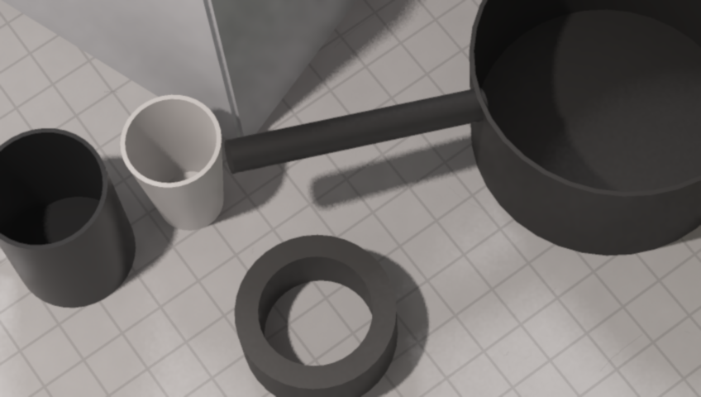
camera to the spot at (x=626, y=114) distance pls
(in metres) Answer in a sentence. The spot at (x=626, y=114) has a depth from the camera of 1.24 m.
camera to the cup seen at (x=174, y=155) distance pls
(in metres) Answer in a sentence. The cup seen at (x=174, y=155) has a depth from the camera of 1.21 m.
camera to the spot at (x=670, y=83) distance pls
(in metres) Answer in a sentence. The spot at (x=670, y=83) has a depth from the camera of 1.25 m.
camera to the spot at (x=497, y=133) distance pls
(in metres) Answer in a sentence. The spot at (x=497, y=133) has a depth from the camera of 1.12 m.
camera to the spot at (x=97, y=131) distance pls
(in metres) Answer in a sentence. The spot at (x=97, y=131) has a depth from the camera of 1.26 m.
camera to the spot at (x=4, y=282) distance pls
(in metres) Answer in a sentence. The spot at (x=4, y=282) has a depth from the camera of 1.22 m.
